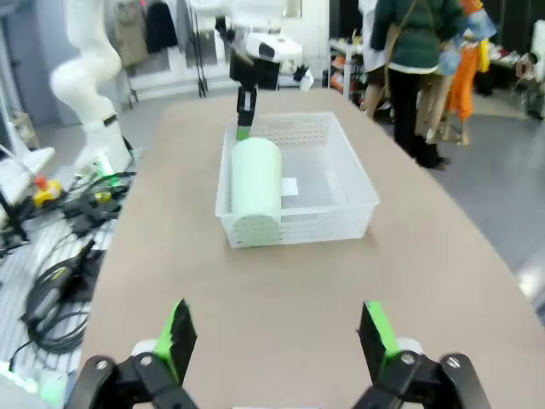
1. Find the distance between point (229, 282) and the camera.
~0.39 m
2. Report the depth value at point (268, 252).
~0.43 m
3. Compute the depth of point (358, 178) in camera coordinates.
~0.44 m
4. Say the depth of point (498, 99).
~3.81 m
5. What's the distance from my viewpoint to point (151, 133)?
~2.78 m
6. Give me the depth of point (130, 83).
~3.47 m
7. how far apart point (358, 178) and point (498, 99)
~5.19 m
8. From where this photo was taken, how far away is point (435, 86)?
~1.87 m
